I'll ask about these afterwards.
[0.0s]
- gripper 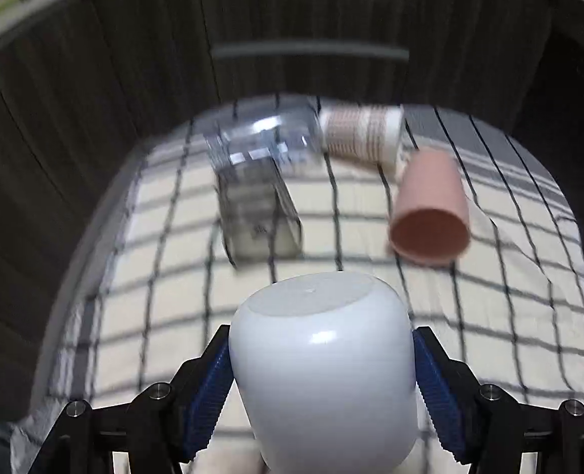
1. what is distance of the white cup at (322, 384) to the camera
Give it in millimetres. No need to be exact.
79 millimeters
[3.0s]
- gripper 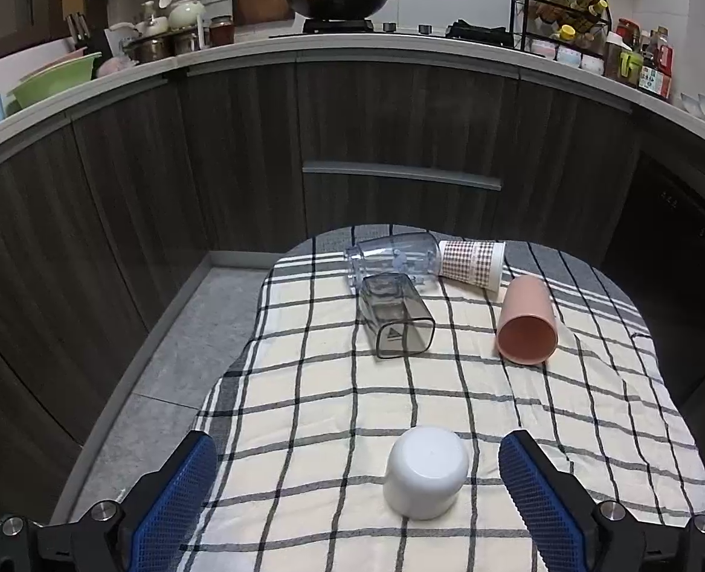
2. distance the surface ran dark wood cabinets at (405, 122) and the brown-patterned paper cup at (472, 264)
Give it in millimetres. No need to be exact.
629 millimeters
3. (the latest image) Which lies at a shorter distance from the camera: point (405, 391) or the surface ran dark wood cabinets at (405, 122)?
point (405, 391)
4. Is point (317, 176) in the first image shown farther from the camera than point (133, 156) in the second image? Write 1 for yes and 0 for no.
0
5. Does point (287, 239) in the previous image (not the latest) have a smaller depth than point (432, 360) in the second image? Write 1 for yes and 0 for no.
1
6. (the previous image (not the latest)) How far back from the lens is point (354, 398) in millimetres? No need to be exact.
80 millimeters
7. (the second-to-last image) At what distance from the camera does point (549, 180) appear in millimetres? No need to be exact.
329 millimeters
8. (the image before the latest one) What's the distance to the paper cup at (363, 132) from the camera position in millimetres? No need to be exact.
315 millimeters
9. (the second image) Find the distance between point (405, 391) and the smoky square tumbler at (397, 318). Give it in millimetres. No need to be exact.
78 millimeters
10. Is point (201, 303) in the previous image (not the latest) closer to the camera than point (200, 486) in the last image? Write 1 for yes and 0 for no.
0
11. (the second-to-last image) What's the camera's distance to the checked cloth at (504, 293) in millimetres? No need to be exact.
243 millimeters
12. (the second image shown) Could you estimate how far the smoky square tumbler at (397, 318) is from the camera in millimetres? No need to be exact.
385 millimeters
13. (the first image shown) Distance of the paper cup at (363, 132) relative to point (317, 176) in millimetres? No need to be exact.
73 millimeters
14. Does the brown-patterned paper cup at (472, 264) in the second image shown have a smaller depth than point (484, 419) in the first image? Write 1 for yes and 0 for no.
0
